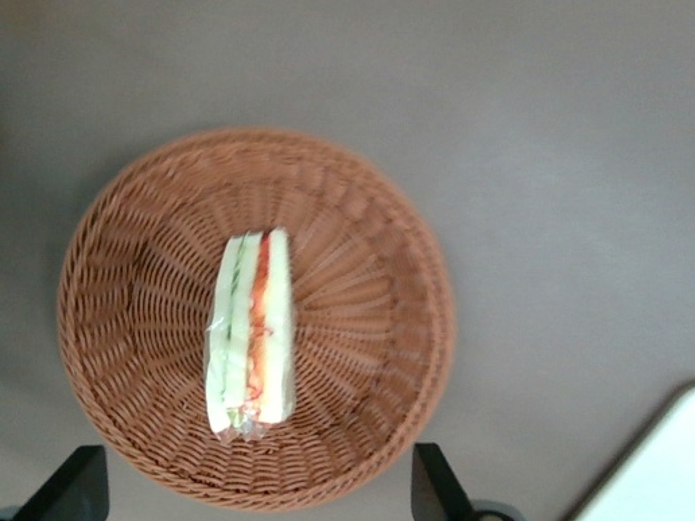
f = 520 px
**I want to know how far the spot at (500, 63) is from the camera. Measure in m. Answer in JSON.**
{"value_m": 0.413}

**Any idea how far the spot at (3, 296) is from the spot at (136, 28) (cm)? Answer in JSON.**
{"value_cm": 24.8}

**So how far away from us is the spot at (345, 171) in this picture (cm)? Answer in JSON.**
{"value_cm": 37.4}

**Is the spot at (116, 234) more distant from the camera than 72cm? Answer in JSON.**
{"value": false}

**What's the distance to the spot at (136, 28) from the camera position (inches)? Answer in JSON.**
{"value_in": 15.8}

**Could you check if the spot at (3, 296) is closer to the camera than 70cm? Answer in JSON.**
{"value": true}

